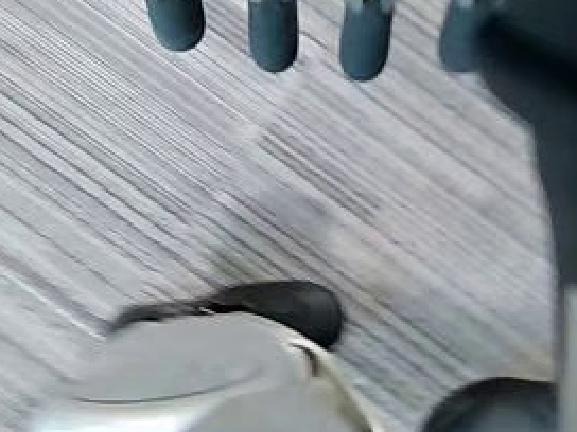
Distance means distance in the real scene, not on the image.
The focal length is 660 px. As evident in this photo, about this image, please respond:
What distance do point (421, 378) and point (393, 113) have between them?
0.21m

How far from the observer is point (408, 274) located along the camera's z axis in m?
0.53

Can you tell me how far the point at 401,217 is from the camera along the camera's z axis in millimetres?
531

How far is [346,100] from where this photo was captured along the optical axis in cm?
53.5

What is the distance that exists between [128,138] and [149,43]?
0.08 m

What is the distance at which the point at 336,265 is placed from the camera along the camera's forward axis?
529 mm

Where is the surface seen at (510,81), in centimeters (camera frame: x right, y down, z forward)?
(2.2, -1.4, 6.4)

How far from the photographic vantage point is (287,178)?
53.3 cm

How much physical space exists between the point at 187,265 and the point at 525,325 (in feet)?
0.90

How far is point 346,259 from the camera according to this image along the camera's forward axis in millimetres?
529

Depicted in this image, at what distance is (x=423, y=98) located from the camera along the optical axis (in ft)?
1.76

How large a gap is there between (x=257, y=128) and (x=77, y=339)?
0.690 feet

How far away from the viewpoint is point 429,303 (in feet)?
1.73

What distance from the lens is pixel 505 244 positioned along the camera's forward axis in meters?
0.53

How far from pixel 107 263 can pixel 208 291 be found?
8.0 cm

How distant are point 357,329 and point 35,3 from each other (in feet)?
1.18

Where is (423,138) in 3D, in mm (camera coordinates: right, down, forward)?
(111, -64, 534)

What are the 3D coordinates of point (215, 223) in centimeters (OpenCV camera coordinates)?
(-5.6, 0.5, 53.3)
